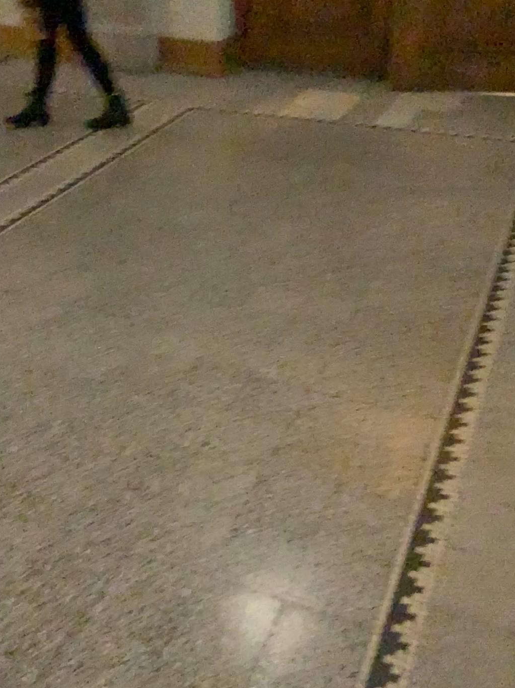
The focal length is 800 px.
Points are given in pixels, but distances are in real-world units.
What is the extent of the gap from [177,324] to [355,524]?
1.13 meters

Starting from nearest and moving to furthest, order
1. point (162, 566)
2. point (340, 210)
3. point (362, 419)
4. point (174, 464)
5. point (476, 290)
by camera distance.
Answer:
point (162, 566), point (174, 464), point (362, 419), point (476, 290), point (340, 210)

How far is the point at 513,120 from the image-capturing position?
16.4 ft

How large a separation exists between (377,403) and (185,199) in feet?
5.96

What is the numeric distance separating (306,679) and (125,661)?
38 centimetres

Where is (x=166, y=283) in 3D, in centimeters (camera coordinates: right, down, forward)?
(-35, -24, 312)

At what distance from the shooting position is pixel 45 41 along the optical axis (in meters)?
4.40

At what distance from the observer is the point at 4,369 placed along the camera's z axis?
2588 millimetres

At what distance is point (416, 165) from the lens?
4.24 meters

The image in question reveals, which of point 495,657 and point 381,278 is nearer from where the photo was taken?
point 495,657

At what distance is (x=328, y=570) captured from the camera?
187 cm

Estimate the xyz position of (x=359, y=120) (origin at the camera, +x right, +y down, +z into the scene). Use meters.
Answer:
(0.62, -1.37, 4.94)

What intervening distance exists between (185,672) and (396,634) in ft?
1.51

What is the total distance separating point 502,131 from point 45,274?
2969 mm

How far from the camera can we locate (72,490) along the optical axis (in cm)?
210

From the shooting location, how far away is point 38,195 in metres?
3.89

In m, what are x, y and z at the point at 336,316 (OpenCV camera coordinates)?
(0.29, -0.10, 2.90)

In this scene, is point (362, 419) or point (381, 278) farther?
point (381, 278)

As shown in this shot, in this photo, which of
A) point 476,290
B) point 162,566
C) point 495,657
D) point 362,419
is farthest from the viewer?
point 476,290

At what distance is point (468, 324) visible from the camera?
9.36 ft

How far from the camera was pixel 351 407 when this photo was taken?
7.96ft

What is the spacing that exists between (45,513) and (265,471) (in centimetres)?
59

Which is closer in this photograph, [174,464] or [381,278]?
[174,464]
